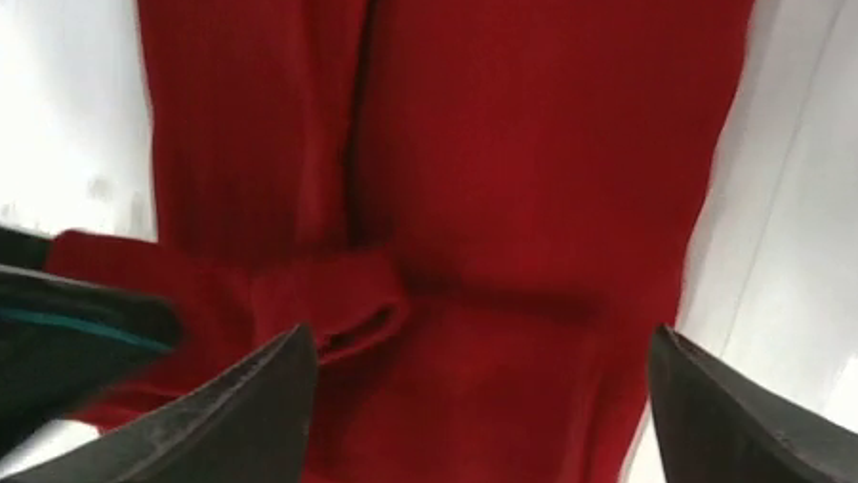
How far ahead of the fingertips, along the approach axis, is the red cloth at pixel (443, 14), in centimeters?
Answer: 8.9 cm.
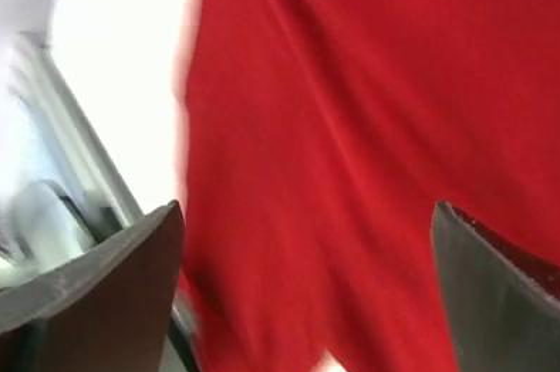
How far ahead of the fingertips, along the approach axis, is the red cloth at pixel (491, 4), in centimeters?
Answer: 9.6 cm.
